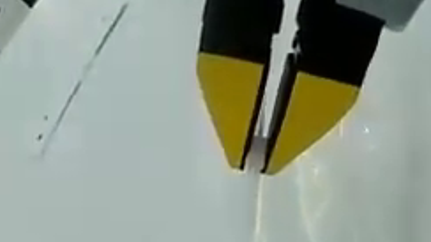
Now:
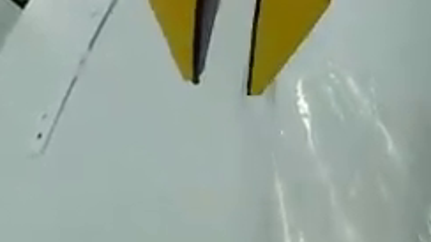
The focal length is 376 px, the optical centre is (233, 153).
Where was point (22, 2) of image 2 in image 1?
[30, 1]
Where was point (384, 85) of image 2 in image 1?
[385, 106]
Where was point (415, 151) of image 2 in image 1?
[413, 170]
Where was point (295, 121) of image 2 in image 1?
hidden
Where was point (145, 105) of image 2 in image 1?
[151, 111]
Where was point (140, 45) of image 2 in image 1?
[148, 52]
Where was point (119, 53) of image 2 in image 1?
[127, 59]
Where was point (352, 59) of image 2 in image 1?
hidden
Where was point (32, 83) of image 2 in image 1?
[37, 82]
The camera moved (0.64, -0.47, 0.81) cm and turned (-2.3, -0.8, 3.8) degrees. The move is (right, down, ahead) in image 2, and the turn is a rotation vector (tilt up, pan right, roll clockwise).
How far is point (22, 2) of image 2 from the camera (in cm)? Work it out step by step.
Match in image 1: (30, 1)
Lens distortion: too large to triangulate
Estimated depth: about 249.0 cm
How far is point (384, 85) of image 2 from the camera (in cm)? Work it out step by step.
Match in image 1: (385, 106)
Lens distortion: too large to triangulate
Estimated depth: about 25.5 cm
